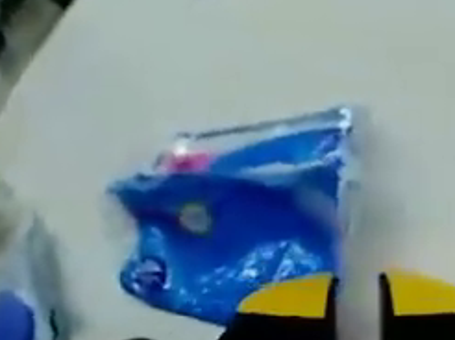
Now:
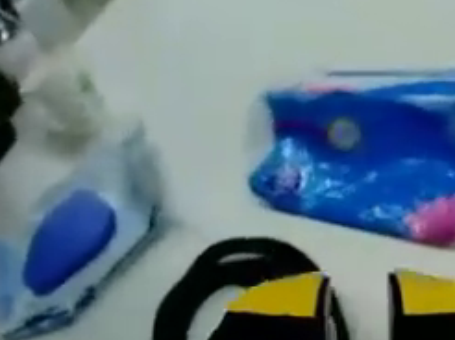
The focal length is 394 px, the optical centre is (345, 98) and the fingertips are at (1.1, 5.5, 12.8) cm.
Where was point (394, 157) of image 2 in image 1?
[249, 240]
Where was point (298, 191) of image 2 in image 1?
[165, 286]
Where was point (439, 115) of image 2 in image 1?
[283, 190]
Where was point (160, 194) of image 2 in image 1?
[61, 291]
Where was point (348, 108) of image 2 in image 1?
[195, 189]
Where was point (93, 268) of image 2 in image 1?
out of view
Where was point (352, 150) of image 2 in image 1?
[207, 235]
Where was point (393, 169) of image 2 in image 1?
[249, 252]
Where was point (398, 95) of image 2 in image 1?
[240, 169]
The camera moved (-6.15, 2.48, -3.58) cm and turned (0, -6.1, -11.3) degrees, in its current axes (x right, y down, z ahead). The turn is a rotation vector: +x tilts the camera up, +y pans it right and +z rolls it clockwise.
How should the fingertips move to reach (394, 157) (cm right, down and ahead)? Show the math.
In image 1: (249, 240)
Lens distortion: noticeable, but triangulation still works here
Corrected for the turn = (249, 240) rotated by (0, 6.1, 11.3) degrees = (267, 220)
Shift in x = 267 - 394 = -127 px
Pixels from centre = 267 - 345 = -78 px
Depth = (focal length * move right - pixels from centre * move ahead) / shift = (394 * (-6.15) - (-78) * (-3.58)) / (-127) = (-2423.1 - 279.24) / (-127) = -2702.34 / (-127) = 21.3 cm
Right of the camera = (x - centre x) * depth / focal length = (394 - 345) * 21.3 / 394 = 2.6 cm
Down from the camera = (y - centre y) * depth / focal length = (157 - 98) * 21.3 / 394 = 3.2 cm
From the fingertips = (right, down, depth) - fingertips = (2.6, 3.2, 21.3) - (1.1, 5.5, 12.8) = (1.5, -2.3, 8.5) cm
Would closing now pinch that exact spot? no
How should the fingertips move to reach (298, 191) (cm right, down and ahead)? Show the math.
In image 1: (165, 286)
Lens distortion: too large to triangulate
Depth ~ 20.6 cm
Right of the camera = (x - centre x) * depth / focal length = (298 - 345) * 20.6 / 394 = -2.5 cm
Down from the camera = (y - centre y) * depth / focal length = (191 - 98) * 20.6 / 394 = 4.9 cm
From the fingertips = (right, down, depth) - fingertips = (-2.5, 4.9, 20.6) - (1.1, 5.5, 12.8) = (-3.6, -0.6, 7.8) cm
Would closing now pinch that exact spot? no
